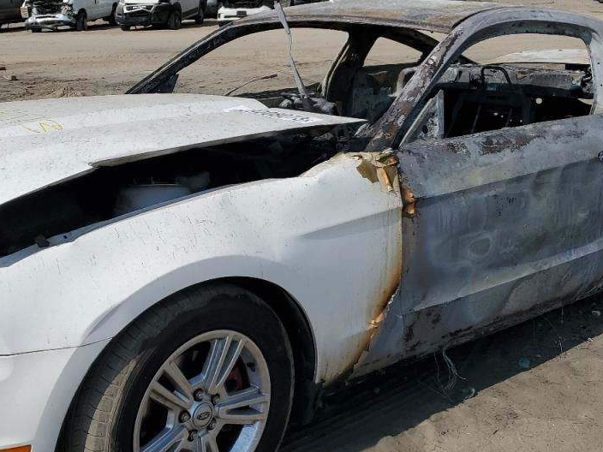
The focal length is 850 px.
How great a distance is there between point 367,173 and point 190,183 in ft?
2.07

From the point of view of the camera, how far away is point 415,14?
3.78 meters

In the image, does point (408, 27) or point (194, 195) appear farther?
point (408, 27)

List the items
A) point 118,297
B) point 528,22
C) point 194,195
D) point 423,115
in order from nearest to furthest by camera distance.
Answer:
point 118,297 → point 194,195 → point 423,115 → point 528,22

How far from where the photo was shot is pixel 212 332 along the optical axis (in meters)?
2.60

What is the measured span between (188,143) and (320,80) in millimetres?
2381

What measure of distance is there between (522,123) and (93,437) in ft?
10.2

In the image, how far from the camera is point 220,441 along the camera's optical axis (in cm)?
287

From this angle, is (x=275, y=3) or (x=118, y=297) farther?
(x=275, y=3)

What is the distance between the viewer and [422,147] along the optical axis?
3250mm

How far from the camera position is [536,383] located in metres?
3.85

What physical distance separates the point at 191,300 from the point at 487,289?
4.72 ft

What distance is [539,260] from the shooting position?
370 centimetres

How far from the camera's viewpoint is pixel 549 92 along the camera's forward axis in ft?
15.7

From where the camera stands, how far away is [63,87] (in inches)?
490

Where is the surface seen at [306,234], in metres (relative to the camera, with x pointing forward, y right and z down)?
(2.84, 0.01, 0.03)

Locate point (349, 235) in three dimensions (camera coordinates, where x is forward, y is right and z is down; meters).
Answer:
(2.94, 0.16, 0.04)

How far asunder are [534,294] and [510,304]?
16cm

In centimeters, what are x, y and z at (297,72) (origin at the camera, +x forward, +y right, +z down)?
(396, -2, -70)

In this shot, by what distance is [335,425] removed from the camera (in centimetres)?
344

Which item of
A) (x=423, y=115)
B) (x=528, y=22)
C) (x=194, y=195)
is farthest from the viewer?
(x=528, y=22)

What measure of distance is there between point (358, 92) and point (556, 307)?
1.71 meters

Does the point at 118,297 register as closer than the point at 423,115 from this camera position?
Yes
